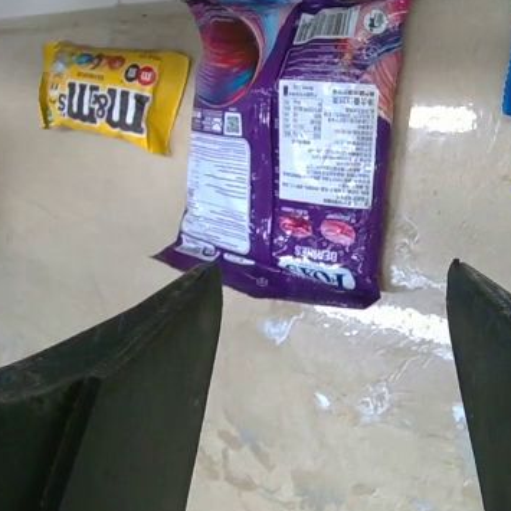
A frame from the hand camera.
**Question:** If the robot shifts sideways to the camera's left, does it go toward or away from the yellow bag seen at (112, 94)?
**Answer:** toward

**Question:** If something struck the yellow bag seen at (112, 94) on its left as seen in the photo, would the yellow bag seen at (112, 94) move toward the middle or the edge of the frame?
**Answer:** the middle

